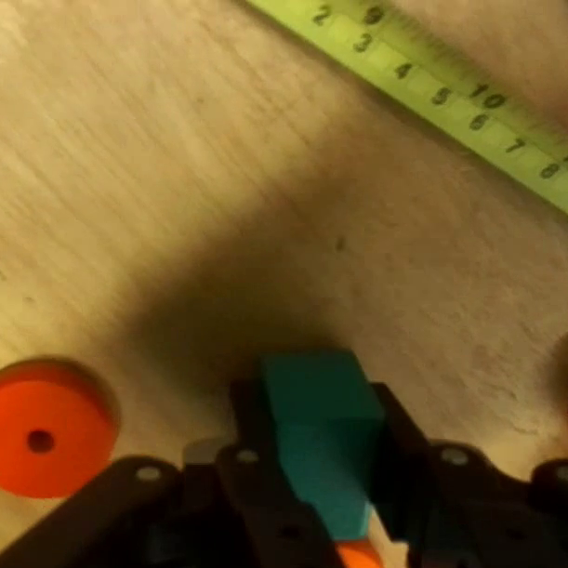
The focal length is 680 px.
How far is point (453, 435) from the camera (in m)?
0.182
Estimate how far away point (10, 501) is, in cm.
18.9
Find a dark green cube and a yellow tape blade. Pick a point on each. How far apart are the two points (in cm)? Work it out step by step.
Dark green cube: pixel (330, 456), depth ≈ 14.4 cm
Yellow tape blade: pixel (474, 116), depth ≈ 13.9 cm
Gap in the image plane ≈ 7.6 cm
Depth gap = 14.4 − 13.9 = 0.5 cm
Total distance = √(gap in the image plane² + depth gap²) = √(7.6² + 0.5²) = 7.6 cm
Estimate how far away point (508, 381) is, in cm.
17.6
